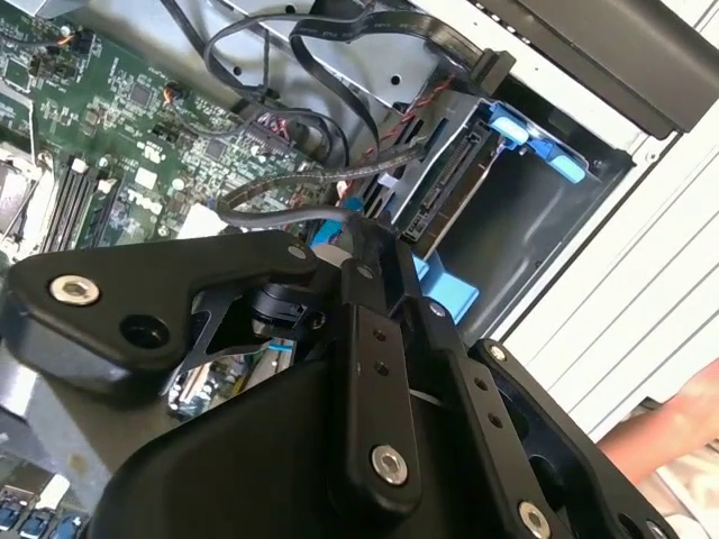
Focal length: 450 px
Q: Distance from point (91, 277) to the disk located at (448, 185) in meters?
A: 0.158m
Q: Give the depth of the disk located at (448, 185) relative to the camera. Give it in meters.
A: The depth is 0.201m.
Q: Quick one: depth of the motherboard located at (102, 147) in meters?
A: The depth is 0.319m.
Q: Which is at less depth: point (336, 36) or point (302, 512)?
A: That would be point (302, 512).
Q: Is point (497, 212) nearer the camera than point (571, 413) is?
A: yep
Q: How far from point (675, 122) is the motherboard located at (102, 147) in meters?
A: 0.342m
